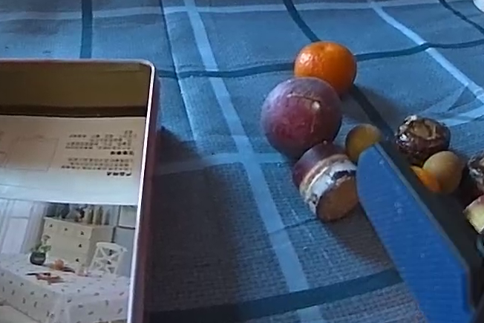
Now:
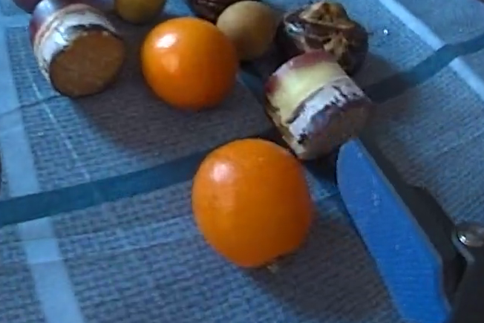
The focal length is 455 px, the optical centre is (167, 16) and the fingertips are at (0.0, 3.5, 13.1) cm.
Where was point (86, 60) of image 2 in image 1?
[344, 196]
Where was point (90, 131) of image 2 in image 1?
[339, 246]
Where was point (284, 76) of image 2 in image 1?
[474, 209]
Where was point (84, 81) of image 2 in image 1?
[337, 210]
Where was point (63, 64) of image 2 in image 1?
[329, 198]
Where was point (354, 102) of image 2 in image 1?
out of view
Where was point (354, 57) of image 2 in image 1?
out of view
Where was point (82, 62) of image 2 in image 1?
[341, 197]
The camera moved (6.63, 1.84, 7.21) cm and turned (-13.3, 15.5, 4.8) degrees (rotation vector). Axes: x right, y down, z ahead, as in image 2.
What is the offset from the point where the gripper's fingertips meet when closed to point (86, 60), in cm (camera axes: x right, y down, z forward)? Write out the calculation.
Same point in image 1: (344, 196)
Lens distortion: too large to triangulate
Depth ≈ 17.1 cm
Right of the camera = (x - centre x) * depth / focal length = (86 - 167) * 17.1 / 455 = -3.0 cm
Down from the camera = (y - centre y) * depth / focal length = (60 - 16) * 17.1 / 455 = 1.7 cm
From the fingertips = (right, down, depth) - fingertips = (-3.0, 1.7, 17.1) - (0.0, 3.5, 13.1) = (-3.0, -1.8, 4.0) cm
Would closing now pinch that exact spot? no
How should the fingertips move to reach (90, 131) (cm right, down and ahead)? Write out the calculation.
Same point in image 1: (339, 246)
Lens distortion: too large to triangulate
Depth ≈ 16.9 cm
Right of the camera = (x - centre x) * depth / focal length = (90 - 167) * 16.9 / 455 = -2.9 cm
Down from the camera = (y - centre y) * depth / focal length = (131 - 16) * 16.9 / 455 = 4.3 cm
From the fingertips = (right, down, depth) - fingertips = (-2.9, 4.3, 16.9) - (0.0, 3.5, 13.1) = (-2.9, 0.8, 3.8) cm
Would closing now pinch that exact spot? no
